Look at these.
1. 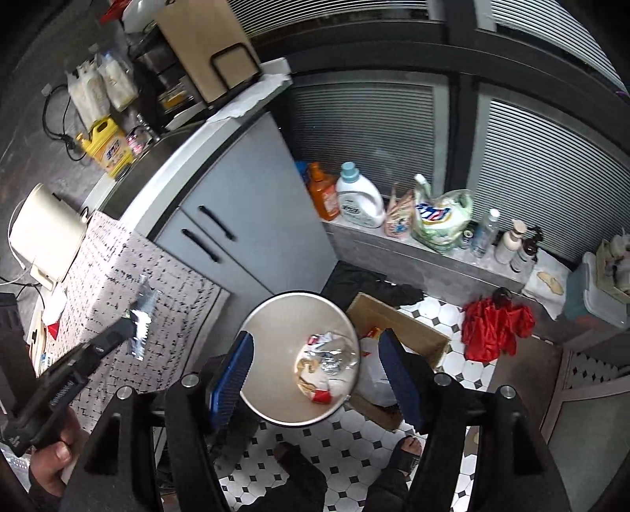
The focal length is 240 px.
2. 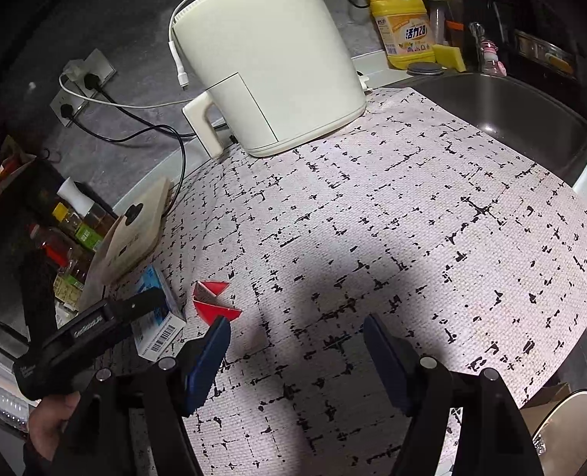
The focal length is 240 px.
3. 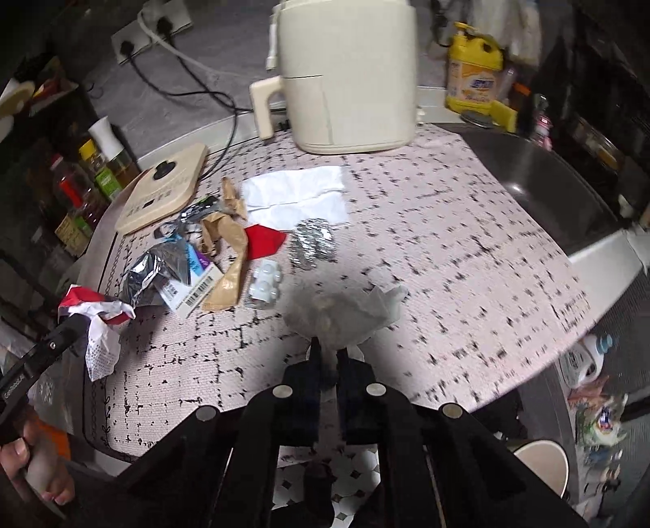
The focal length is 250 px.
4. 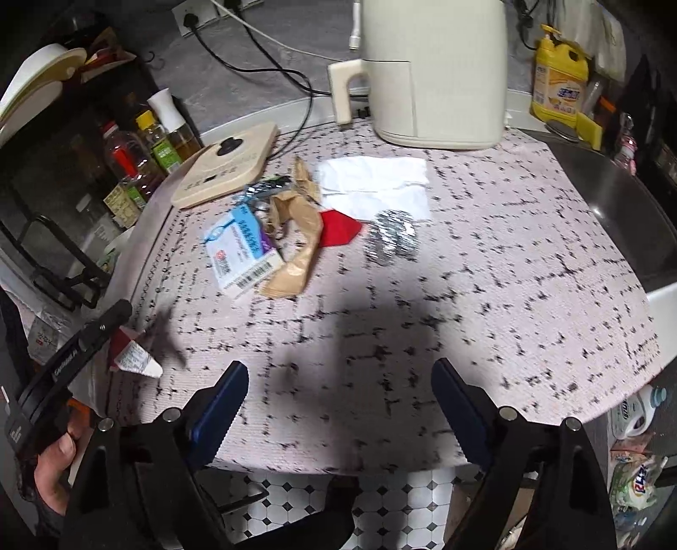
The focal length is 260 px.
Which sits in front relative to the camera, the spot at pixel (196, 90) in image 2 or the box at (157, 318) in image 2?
The nearer to the camera, of the spot at pixel (196, 90) in image 2 and the box at (157, 318) in image 2, is the box at (157, 318) in image 2.
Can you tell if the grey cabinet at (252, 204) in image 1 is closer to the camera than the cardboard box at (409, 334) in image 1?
yes
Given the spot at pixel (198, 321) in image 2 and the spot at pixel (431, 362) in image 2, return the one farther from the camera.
Of the pair the spot at pixel (198, 321) in image 2 and the spot at pixel (431, 362) in image 2, the one farther out is the spot at pixel (198, 321) in image 2.
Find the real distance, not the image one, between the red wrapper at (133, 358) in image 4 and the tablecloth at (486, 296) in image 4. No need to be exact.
The tablecloth at (486, 296) in image 4 lies at a distance from the red wrapper at (133, 358) in image 4 of about 0.29 m.
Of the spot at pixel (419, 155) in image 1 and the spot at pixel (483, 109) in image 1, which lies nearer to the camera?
From the camera's viewpoint, the closer of the spot at pixel (419, 155) in image 1 and the spot at pixel (483, 109) in image 1 is the spot at pixel (483, 109) in image 1.
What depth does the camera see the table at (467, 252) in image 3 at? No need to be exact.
In camera coordinates, the table at (467, 252) in image 3 has a depth of 0.23 m.
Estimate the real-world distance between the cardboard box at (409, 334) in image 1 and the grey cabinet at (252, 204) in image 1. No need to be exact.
The direct distance between the cardboard box at (409, 334) in image 1 and the grey cabinet at (252, 204) in image 1 works out to 0.60 m.
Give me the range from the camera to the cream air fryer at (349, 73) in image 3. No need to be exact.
The depth of the cream air fryer at (349, 73) in image 3 is 0.23 m.
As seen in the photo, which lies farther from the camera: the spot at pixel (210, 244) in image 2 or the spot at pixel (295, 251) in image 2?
Comparing the spot at pixel (210, 244) in image 2 with the spot at pixel (295, 251) in image 2, the object at greater depth is the spot at pixel (210, 244) in image 2.
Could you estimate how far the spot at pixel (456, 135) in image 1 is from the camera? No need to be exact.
The spot at pixel (456, 135) in image 1 lies at roughly 0.46 m from the camera.
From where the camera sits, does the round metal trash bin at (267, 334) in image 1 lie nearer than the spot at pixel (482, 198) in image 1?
yes
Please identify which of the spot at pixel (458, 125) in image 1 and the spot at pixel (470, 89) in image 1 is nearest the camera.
The spot at pixel (458, 125) in image 1 and the spot at pixel (470, 89) in image 1 differ in depth, and the closer of them is the spot at pixel (470, 89) in image 1.
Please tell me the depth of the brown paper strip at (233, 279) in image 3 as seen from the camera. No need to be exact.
The distance between the camera and the brown paper strip at (233, 279) in image 3 comes out to 0.22 m.
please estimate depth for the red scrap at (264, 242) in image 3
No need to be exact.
The red scrap at (264, 242) in image 3 sits 0.25 m from the camera.
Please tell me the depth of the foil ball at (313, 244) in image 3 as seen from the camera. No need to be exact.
The foil ball at (313, 244) in image 3 lies at roughly 0.22 m from the camera.
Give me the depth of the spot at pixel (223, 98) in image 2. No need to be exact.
The picture puts the spot at pixel (223, 98) in image 2 at a depth of 0.26 m.
